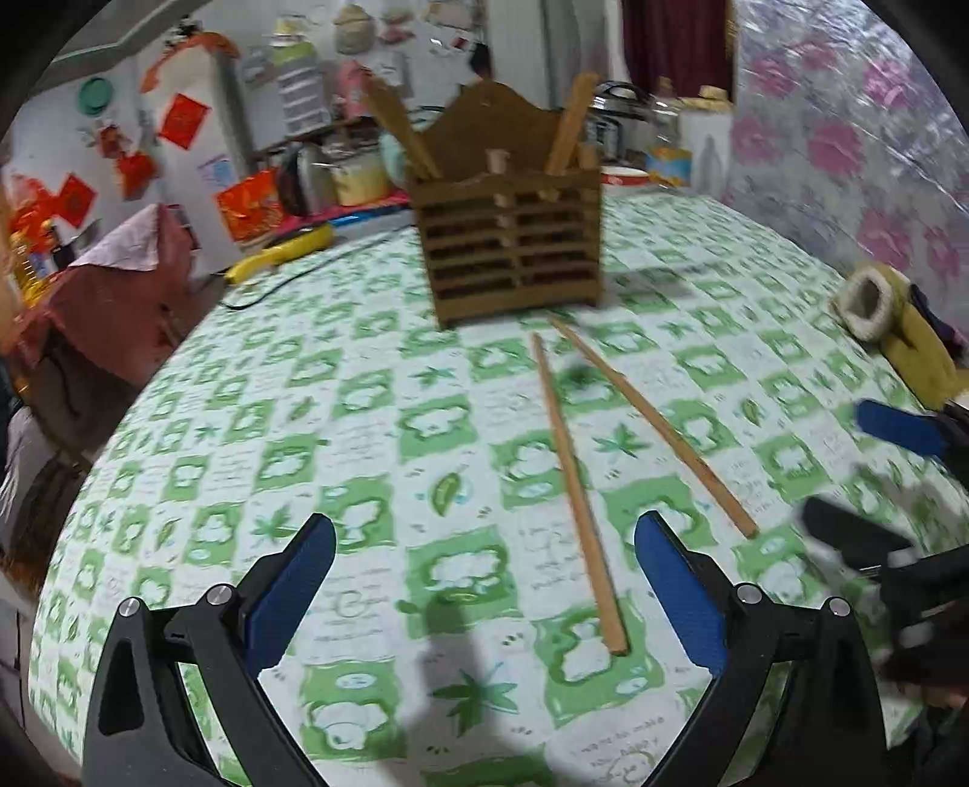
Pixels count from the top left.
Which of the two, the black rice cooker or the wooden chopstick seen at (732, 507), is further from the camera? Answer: the black rice cooker
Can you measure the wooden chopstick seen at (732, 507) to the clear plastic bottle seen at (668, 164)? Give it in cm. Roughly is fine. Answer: about 79 centimeters
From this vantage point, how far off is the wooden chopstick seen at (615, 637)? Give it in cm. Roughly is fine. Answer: about 11 centimeters
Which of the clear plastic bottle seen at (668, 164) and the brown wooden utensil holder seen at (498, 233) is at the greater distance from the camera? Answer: the clear plastic bottle
